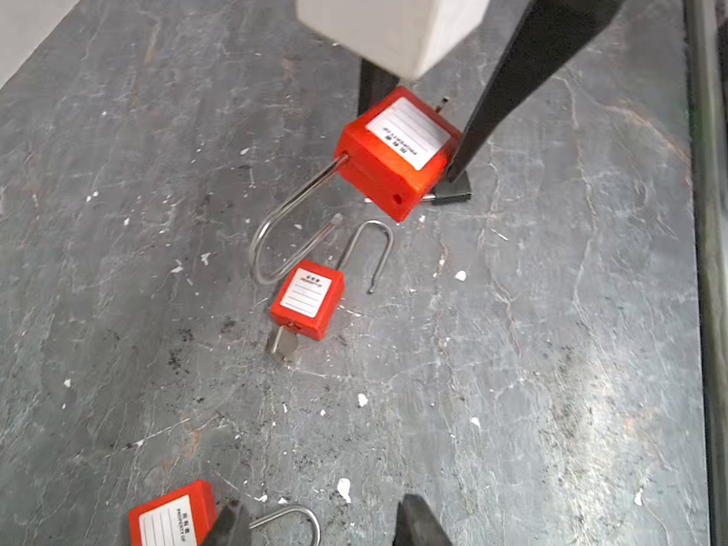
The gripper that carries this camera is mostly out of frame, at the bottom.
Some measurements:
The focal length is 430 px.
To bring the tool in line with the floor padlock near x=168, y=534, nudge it left.
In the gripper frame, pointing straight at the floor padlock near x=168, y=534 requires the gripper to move down.
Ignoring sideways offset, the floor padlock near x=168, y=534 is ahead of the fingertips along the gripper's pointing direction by 96 mm.
